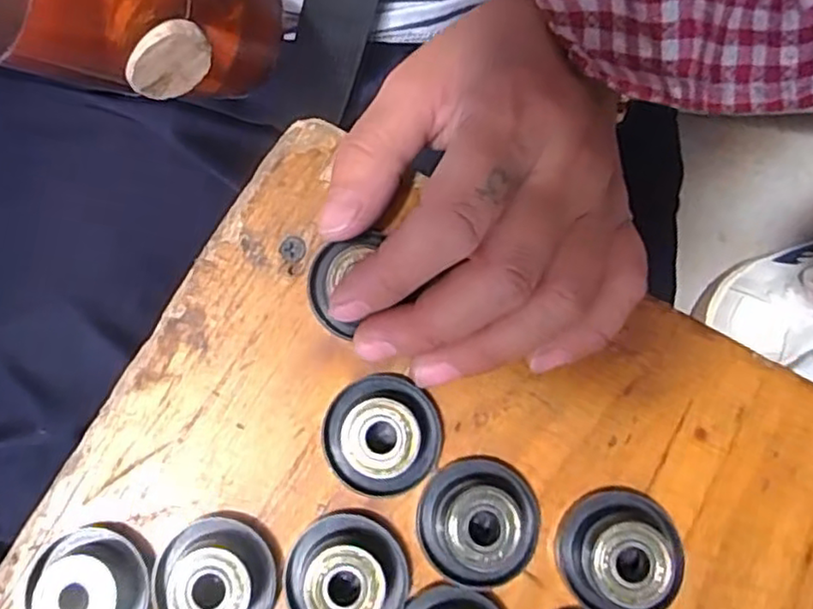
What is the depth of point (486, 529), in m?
0.172
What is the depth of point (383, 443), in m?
0.177
